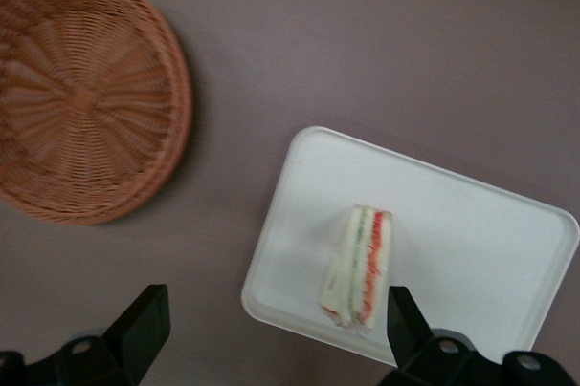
| jaw tip to the basket at (97, 94) distance | 41 centimeters |
